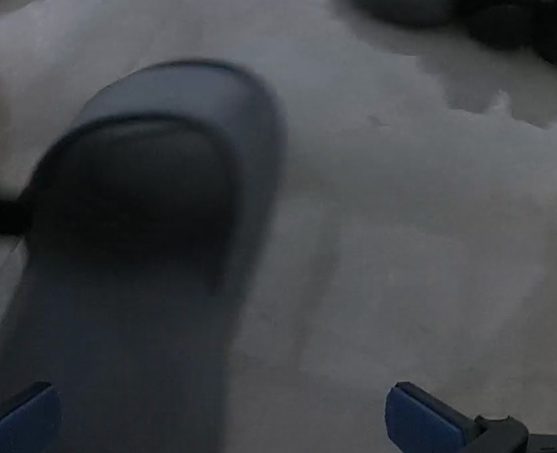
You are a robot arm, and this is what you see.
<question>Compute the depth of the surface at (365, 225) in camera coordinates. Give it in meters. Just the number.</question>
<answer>0.255</answer>
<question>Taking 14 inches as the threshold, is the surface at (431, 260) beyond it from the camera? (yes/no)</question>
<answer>no</answer>
